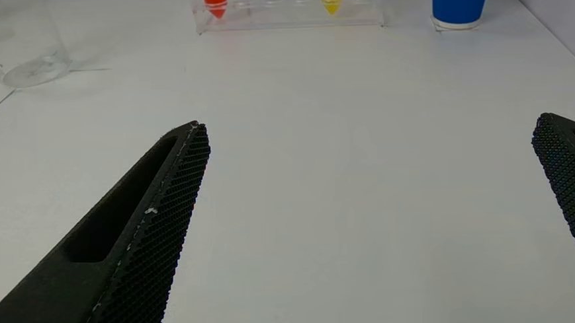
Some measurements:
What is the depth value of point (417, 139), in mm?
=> 344mm
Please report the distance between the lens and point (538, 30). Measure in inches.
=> 18.9in
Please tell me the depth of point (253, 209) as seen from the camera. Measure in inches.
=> 11.9in
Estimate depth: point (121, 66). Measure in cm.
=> 50.2cm
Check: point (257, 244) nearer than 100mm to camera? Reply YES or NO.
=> NO
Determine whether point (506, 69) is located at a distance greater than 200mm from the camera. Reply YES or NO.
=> YES
